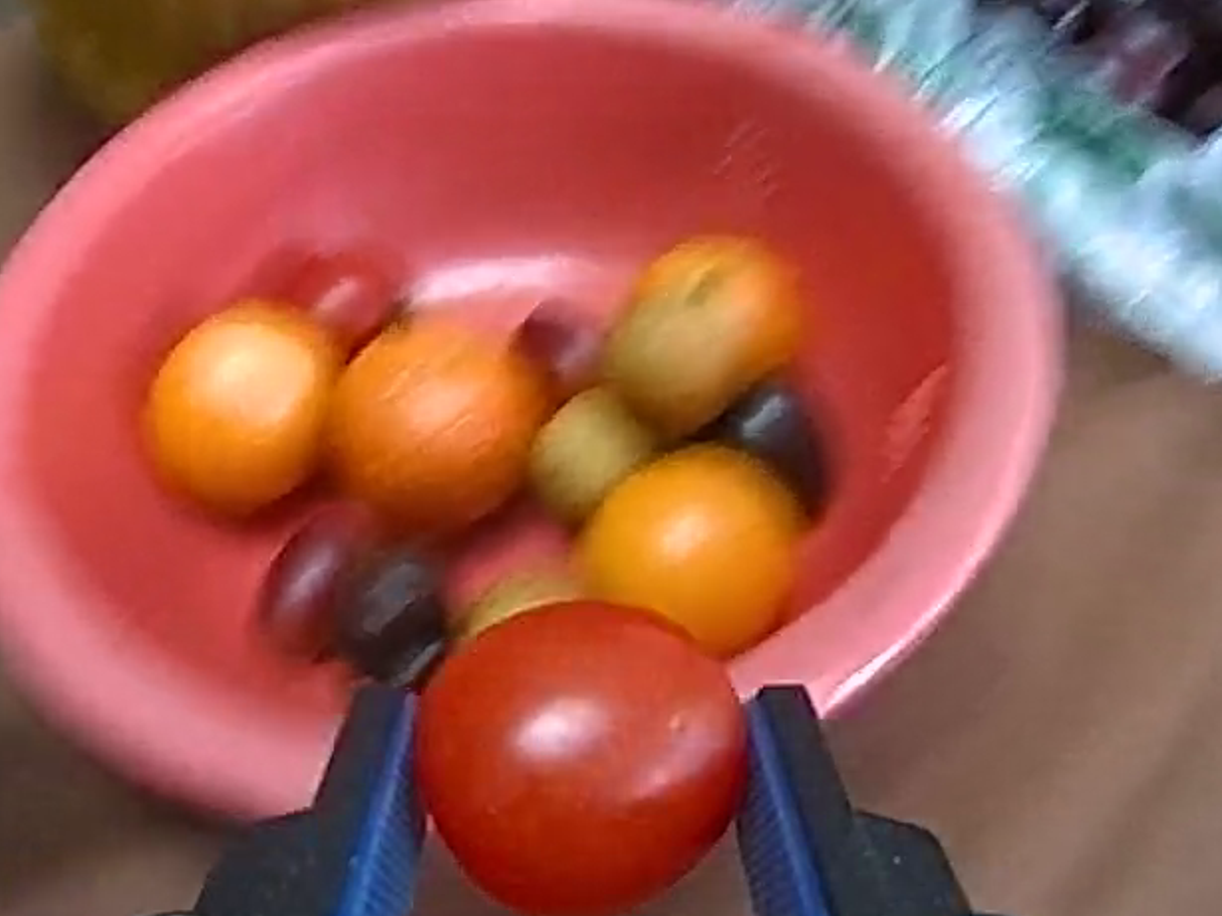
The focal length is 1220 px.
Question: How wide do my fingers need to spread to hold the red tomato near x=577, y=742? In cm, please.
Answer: 3.0

